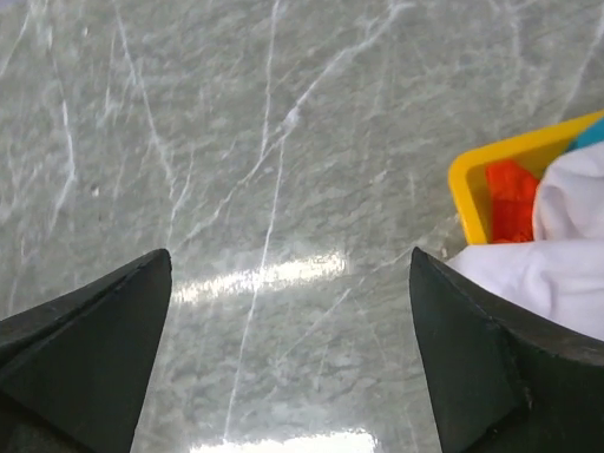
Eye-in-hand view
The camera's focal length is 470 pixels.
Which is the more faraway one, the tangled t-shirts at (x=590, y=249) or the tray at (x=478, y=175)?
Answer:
the tray
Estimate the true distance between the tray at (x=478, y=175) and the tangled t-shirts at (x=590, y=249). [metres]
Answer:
0.086 meters
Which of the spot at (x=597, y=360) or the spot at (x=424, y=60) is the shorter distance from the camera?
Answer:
the spot at (x=597, y=360)
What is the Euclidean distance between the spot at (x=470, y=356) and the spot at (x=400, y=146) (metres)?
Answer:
0.322 meters
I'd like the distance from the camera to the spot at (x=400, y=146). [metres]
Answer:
0.398 meters
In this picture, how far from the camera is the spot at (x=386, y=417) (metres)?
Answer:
0.373 meters
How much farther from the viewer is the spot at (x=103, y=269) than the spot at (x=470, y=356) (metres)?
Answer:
0.388 meters
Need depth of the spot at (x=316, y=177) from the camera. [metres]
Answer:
0.420 meters
